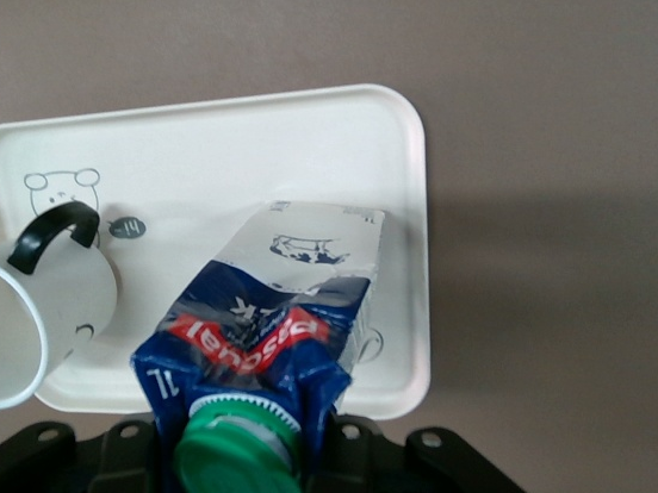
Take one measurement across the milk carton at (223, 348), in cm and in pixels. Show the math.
Real span ≈ 5.4 cm
Edge pixels: (153, 331), (350, 379)
Span in the image = √((350 - 153)² + (379 - 331)²) = 203 px
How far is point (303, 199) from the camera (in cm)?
29.5
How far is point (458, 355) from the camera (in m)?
0.305
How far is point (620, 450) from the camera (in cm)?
30.2
